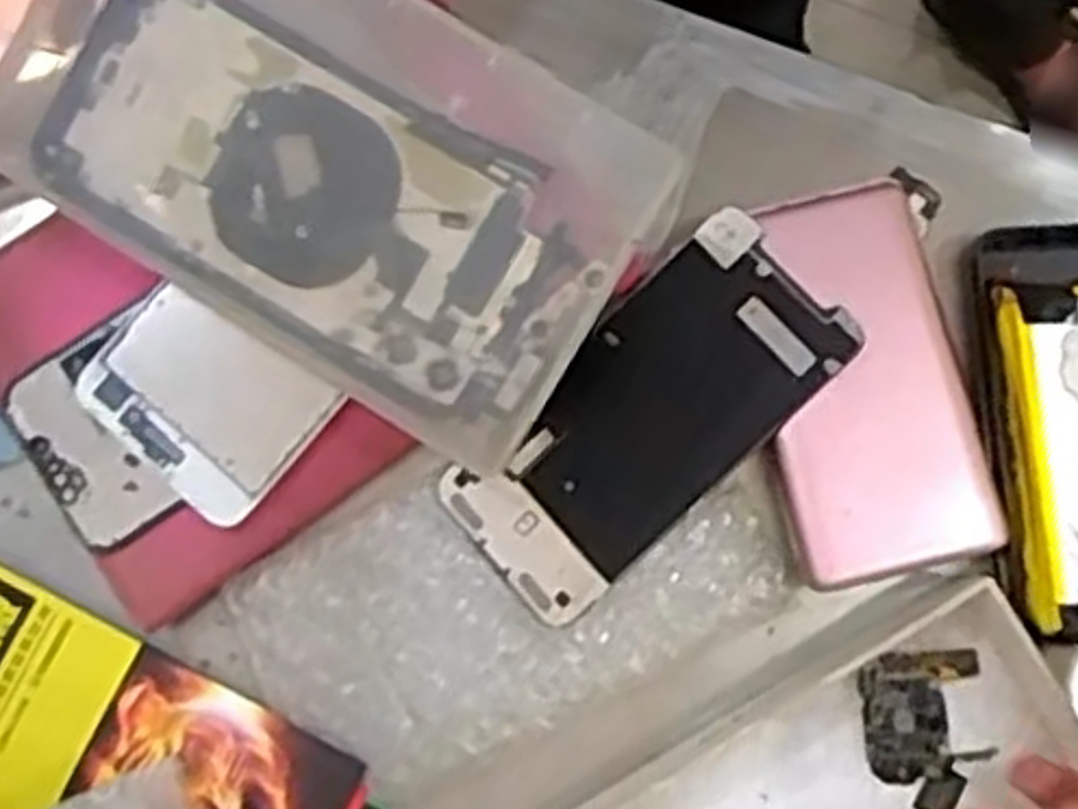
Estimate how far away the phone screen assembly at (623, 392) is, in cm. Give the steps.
Edges: (487, 563), (792, 277)
True size ≈ 14.0 cm
Apparent size = √((792 - 487)² + (563 - 277)²) = 418 px
Focal length ≈ 1310 px
Distance = focal length · true size / apparent size = 1310 · 14.0 / 418 = 43.9 cm
